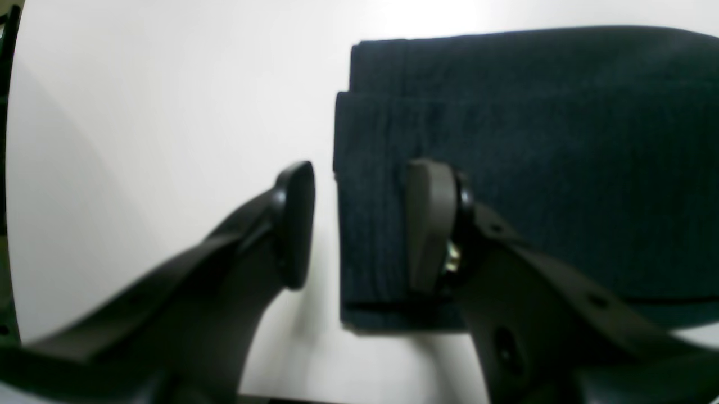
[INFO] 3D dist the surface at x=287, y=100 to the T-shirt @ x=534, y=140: 11.6 centimetres
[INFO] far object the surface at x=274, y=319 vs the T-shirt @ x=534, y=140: the surface at x=274, y=319
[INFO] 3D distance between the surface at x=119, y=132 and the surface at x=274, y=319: 13.9 centimetres
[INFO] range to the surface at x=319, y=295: 15.5 centimetres
